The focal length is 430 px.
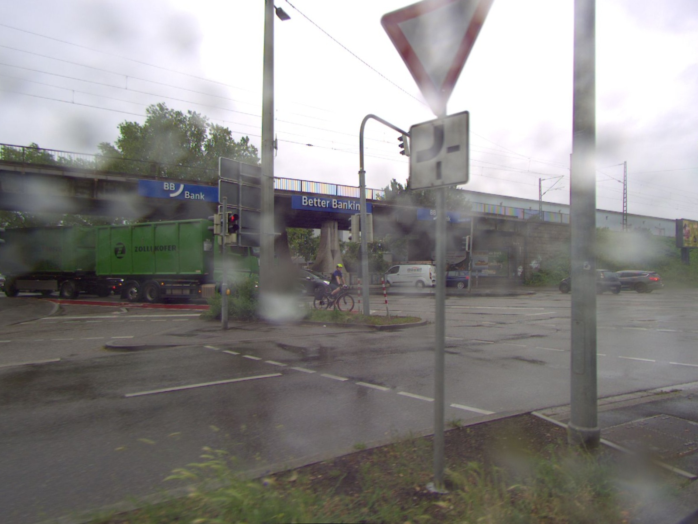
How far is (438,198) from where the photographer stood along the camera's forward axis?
104 inches

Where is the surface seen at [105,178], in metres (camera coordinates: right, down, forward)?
(-13.73, -4.54, 23.64)

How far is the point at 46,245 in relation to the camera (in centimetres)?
2311

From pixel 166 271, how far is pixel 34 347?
13.0 metres

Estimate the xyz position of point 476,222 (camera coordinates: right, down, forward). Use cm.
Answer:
(1194, -351, 4108)

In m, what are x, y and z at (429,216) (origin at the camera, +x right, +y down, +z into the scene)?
(0.49, -0.26, 2.65)

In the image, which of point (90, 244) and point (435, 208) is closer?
point (435, 208)

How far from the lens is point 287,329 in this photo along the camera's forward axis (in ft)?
34.5

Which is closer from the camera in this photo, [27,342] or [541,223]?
[27,342]

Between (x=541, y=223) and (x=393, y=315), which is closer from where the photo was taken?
(x=393, y=315)

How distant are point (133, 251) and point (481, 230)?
1376 inches

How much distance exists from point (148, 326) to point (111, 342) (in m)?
3.06

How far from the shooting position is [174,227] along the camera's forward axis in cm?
1980

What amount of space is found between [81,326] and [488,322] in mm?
11096

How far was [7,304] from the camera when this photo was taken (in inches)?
650

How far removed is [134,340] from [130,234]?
47.0 ft

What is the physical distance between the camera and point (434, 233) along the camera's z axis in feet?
8.67

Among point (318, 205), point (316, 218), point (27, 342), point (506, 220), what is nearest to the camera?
point (27, 342)

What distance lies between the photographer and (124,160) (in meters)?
52.7

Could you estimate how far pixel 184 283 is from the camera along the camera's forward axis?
19.7 metres

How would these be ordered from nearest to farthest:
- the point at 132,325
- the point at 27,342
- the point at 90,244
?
the point at 27,342, the point at 132,325, the point at 90,244

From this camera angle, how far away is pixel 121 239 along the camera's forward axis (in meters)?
21.1

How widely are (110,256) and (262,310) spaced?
12.6 m
